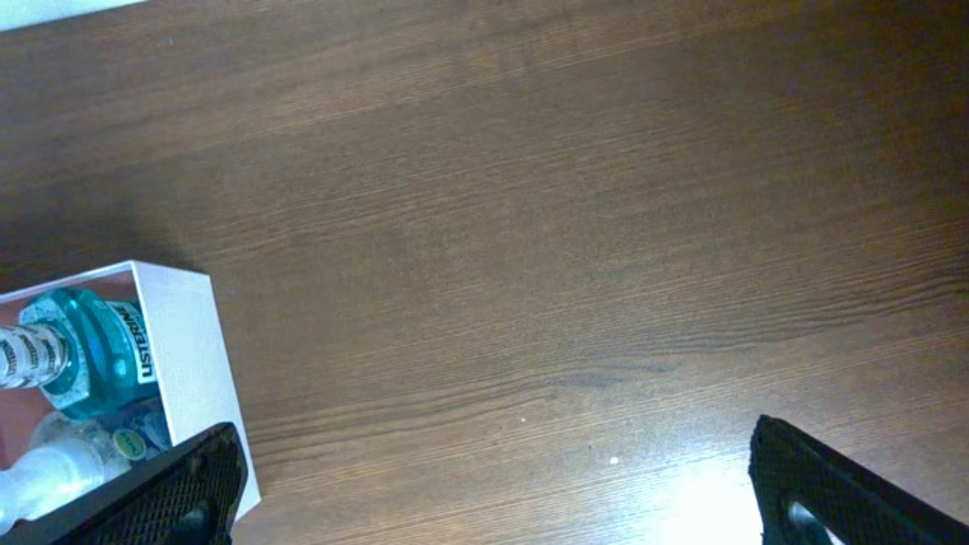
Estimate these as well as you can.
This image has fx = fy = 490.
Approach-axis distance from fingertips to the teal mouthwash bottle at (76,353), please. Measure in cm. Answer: In the gripper's forward direction, the gap from the tips to the teal mouthwash bottle at (76,353) measures 15.9 cm.
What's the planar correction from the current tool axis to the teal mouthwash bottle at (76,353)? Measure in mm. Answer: To center the teal mouthwash bottle at (76,353) on the tool axis, the gripper moves 231 mm left and 87 mm down.
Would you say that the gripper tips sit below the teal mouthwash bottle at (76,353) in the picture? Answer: Yes.
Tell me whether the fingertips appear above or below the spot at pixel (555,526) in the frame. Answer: The fingertips appear above the spot at pixel (555,526) in the frame.
